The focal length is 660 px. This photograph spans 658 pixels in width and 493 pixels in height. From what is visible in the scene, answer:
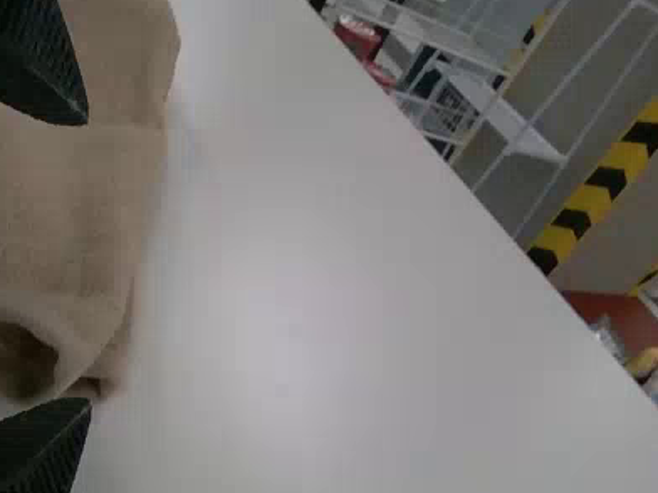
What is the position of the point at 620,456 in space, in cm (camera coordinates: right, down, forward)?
(18.8, 13.6, 42.0)

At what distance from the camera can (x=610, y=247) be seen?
253.0 centimetres

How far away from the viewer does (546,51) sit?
247.6cm

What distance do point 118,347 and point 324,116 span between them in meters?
0.401

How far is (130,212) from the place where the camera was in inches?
13.11

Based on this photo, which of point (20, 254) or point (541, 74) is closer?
point (20, 254)

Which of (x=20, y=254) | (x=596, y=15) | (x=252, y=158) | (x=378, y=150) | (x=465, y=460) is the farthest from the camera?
(x=596, y=15)

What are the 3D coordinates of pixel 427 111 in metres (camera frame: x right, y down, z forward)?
(0.360, -0.496, 2.432)

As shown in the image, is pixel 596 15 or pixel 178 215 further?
pixel 596 15

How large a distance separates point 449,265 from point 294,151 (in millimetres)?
156

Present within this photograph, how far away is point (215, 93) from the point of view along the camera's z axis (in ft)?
1.853

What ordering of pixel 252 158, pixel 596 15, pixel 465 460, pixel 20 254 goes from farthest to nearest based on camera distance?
pixel 596 15
pixel 252 158
pixel 465 460
pixel 20 254

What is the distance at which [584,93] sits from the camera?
7.647 feet

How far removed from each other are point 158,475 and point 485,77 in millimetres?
2497

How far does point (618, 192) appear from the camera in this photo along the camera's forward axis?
7.442 feet

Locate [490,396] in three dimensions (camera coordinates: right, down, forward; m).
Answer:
(0.100, 0.093, 0.406)

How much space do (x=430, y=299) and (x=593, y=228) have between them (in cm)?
212.5

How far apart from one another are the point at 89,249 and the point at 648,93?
2.244 metres

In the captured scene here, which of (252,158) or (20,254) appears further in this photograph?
(252,158)

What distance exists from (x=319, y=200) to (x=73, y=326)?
27.2 cm

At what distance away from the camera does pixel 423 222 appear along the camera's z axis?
1.825ft

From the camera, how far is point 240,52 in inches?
25.99

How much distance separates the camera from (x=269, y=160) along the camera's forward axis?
1.684 ft
